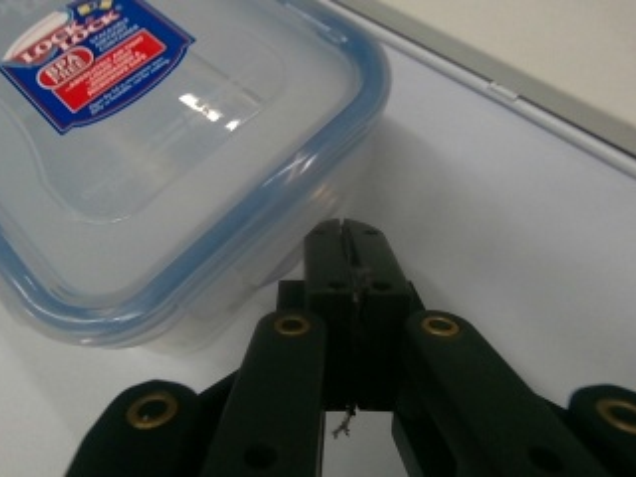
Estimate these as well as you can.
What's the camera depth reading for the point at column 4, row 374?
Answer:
11.8cm
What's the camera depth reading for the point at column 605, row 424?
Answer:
5.7cm
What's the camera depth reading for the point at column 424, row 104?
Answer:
15.5cm
